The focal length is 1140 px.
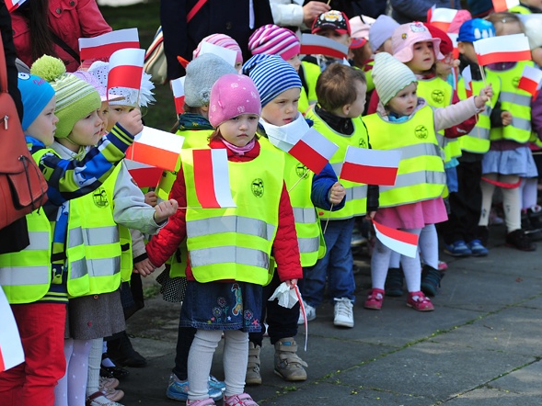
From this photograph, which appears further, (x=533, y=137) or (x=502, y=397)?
(x=533, y=137)

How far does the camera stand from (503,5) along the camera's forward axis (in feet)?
25.0

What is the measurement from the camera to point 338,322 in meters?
6.24

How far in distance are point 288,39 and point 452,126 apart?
123 centimetres

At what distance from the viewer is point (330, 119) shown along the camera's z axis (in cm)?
606

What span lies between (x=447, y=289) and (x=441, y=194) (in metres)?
0.74

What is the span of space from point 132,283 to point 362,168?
1332 millimetres

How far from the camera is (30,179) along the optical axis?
3904mm

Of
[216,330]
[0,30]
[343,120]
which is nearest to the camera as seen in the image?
[0,30]

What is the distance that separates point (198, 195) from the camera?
461 cm

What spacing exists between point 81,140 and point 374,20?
3.82 meters

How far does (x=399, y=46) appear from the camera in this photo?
277 inches

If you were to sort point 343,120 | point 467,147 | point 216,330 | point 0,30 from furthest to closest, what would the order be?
point 467,147
point 343,120
point 216,330
point 0,30

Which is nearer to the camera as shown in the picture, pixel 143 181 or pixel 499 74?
pixel 143 181

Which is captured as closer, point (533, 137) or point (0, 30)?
point (0, 30)

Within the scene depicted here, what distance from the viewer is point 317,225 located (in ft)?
18.6

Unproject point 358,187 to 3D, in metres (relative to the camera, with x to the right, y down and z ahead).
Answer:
(0.48, -0.08, 6.25)

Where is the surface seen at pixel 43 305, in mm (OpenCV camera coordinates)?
(-850, 384, 4295)

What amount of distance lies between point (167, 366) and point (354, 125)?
165 centimetres

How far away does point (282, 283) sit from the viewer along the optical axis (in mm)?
5067

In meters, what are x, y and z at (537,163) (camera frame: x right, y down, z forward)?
(2.09, -0.31, 8.88)

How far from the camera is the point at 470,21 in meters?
7.66

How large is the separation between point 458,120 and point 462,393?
203cm
